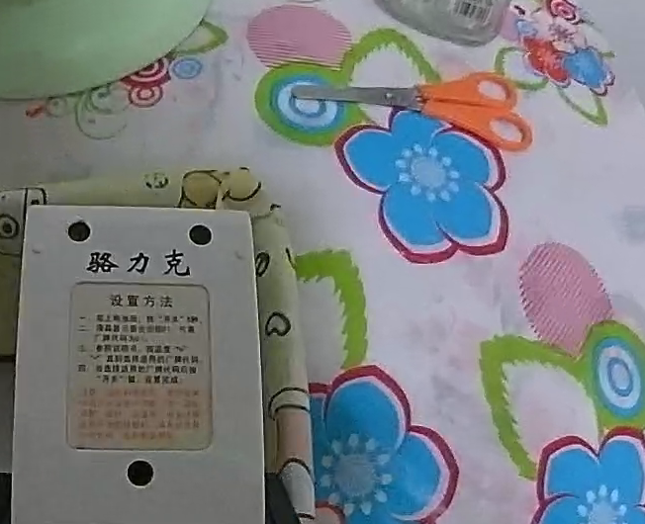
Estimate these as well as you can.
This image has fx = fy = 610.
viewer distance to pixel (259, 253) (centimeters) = 14.2
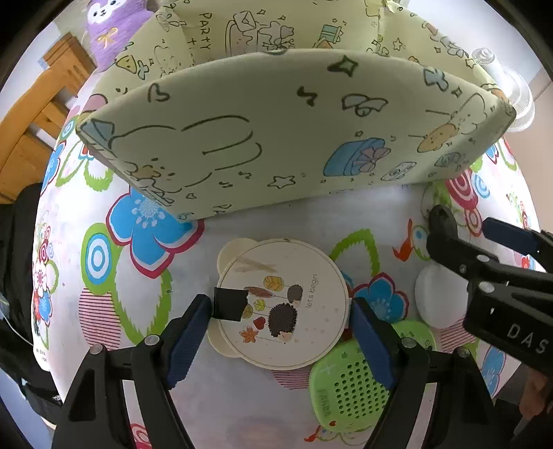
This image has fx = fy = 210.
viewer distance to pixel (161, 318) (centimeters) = 11.8
